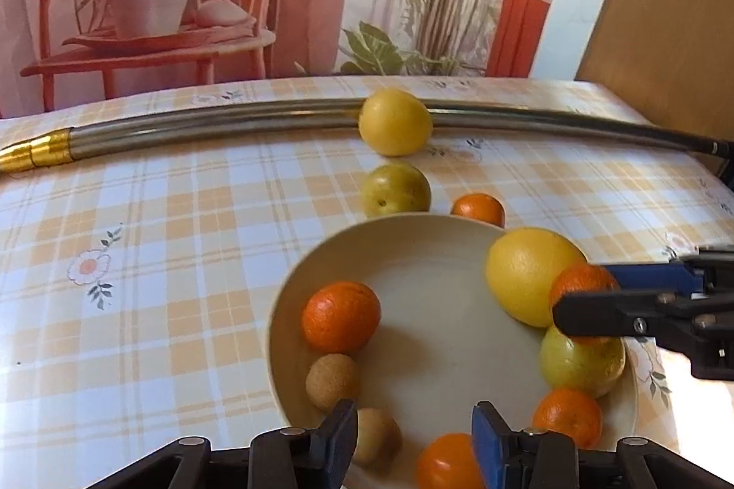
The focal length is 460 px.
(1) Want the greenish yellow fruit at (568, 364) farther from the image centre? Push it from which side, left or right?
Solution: left
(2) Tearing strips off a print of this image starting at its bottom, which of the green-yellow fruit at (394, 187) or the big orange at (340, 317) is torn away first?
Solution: the big orange
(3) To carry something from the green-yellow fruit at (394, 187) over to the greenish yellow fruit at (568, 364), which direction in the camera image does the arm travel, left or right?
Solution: right
